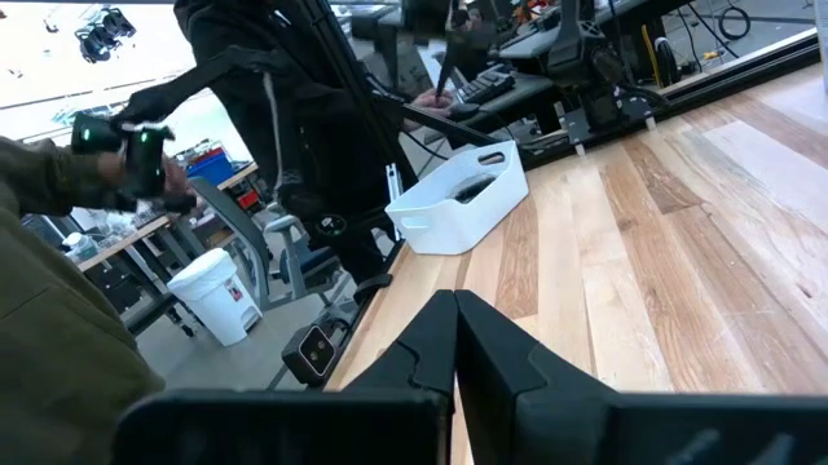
How wide must the gripper open to fit around the white perforated basket?
20.9 centimetres
Which of the white perforated basket and the dark hoodie at pixel (223, 23) is at the front, depth-wise?
The white perforated basket
Estimate, in the real 3D scene, the distance from the white perforated basket at pixel (444, 225) to the dark hoodie at pixel (223, 23).
55.8 centimetres
